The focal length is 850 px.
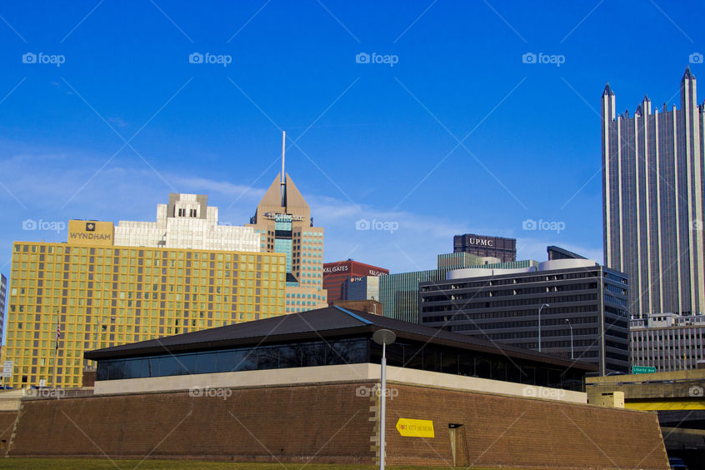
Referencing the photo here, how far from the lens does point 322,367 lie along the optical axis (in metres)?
44.6

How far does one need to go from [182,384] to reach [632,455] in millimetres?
29698

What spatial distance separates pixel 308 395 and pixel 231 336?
25.9ft

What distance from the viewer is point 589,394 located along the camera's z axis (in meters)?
69.8

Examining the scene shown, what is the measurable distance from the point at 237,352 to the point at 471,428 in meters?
13.8

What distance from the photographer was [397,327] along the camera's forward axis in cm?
4577

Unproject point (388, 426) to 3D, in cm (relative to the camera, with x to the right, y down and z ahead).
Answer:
(174, 921, 4074)

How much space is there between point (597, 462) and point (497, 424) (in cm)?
964

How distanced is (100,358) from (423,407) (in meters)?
24.4

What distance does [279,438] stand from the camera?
43.7 metres

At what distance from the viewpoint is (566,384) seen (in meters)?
56.0

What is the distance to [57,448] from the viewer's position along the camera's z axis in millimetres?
54303

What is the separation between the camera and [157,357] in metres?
52.4

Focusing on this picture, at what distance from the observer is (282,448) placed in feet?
142

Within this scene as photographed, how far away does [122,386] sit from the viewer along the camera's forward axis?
5396cm

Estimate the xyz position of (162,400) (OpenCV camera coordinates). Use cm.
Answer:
(-1118, 977, 5011)

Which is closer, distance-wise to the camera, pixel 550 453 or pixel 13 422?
pixel 550 453

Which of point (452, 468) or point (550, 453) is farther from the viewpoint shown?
point (550, 453)

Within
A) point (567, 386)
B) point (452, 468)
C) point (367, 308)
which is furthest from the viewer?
point (367, 308)

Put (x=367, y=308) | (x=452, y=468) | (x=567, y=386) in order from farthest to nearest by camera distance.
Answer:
(x=367, y=308)
(x=567, y=386)
(x=452, y=468)

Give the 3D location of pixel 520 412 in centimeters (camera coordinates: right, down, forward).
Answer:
(963, 1022, 4853)

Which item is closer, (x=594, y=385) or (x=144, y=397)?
(x=144, y=397)

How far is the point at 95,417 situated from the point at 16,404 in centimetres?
1471
